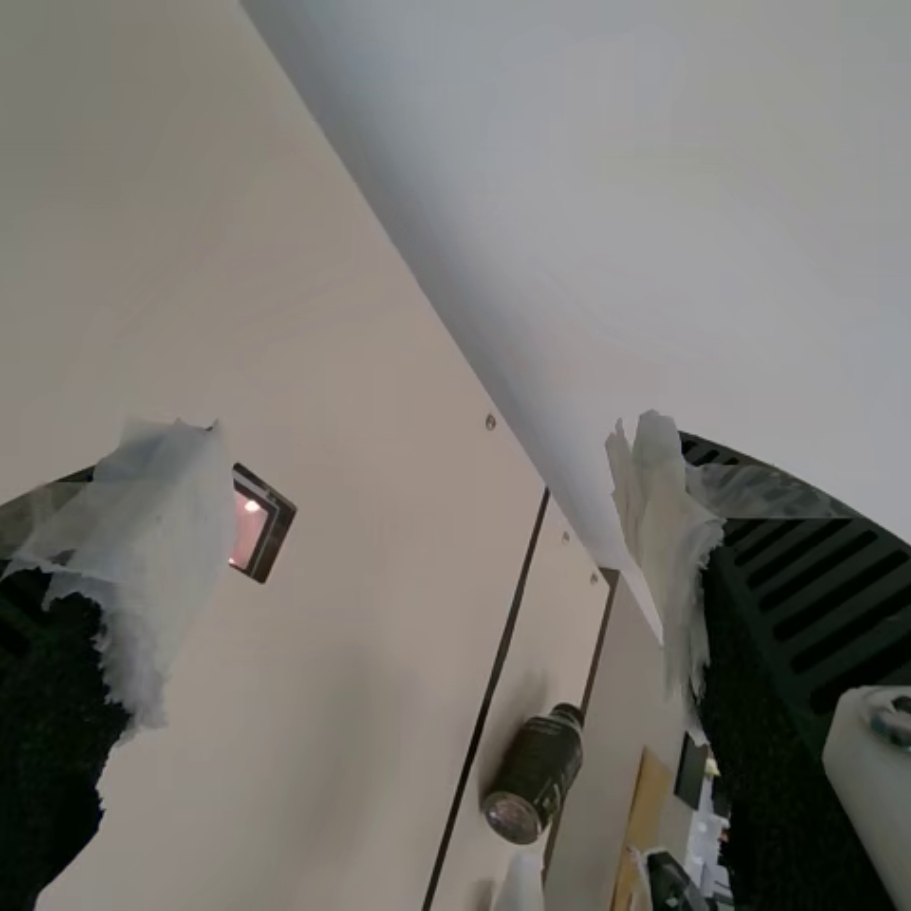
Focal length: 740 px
<question>Jaw opening for the bottle? Measure in metres. Answer in JSON.</question>
<answer>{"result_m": 0.079}</answer>
<question>Could you estimate how far the bottle is from the camera? Measure in metres. Answer in JSON.</question>
<answer>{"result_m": 0.748}</answer>
